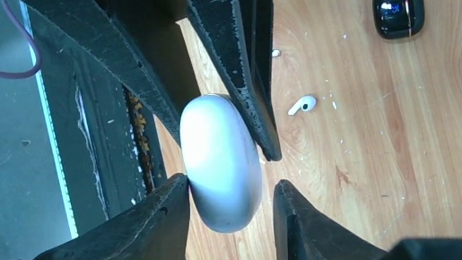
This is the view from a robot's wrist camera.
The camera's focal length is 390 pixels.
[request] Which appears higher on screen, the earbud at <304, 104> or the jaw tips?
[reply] the earbud at <304, 104>
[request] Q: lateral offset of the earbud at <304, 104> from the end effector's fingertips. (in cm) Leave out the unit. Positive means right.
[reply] 6.6
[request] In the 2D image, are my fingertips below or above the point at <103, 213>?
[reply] above
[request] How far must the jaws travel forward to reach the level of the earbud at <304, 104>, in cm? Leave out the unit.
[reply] 20.4
